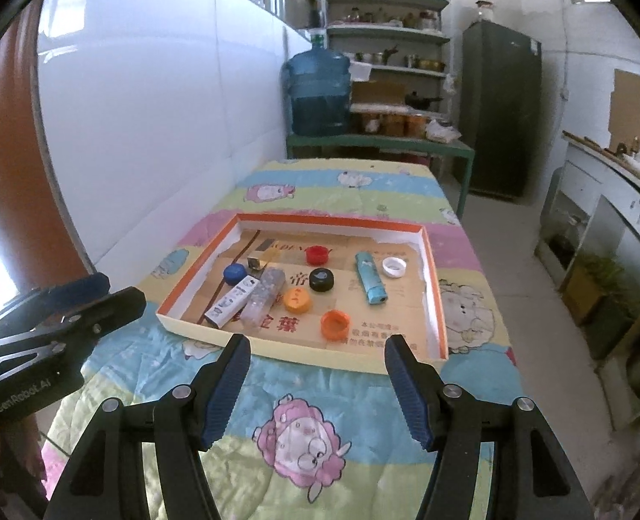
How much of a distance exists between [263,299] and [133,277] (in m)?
0.227

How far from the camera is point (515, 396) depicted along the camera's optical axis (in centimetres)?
18.2

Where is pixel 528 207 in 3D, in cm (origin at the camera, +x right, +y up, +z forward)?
(179.1, 47.3, 171.3)

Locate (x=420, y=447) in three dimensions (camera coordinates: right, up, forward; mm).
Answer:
(82, -151, 163)

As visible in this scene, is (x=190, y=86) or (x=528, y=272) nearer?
(x=190, y=86)

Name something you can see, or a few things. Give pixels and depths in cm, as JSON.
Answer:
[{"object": "tray", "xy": [307, 349], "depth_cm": 21.6}, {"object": "open orange cap", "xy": [335, 324], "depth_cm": 26.6}, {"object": "teal box", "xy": [370, 277], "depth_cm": 30.7}, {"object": "white box", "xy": [235, 300], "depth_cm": 28.6}]

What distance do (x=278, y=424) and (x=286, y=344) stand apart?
7.1 cm

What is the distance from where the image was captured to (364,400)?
0.203m

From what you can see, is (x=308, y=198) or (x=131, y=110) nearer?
(x=131, y=110)

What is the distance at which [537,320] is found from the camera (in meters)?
0.839

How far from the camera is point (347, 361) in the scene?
0.710ft

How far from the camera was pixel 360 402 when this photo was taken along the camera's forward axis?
202 millimetres

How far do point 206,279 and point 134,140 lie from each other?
24.4cm

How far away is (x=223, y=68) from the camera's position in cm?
48.0

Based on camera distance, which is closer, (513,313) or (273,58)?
(273,58)

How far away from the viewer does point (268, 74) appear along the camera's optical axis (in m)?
0.750

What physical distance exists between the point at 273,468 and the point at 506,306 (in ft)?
3.793

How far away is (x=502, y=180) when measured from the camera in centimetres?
174.8
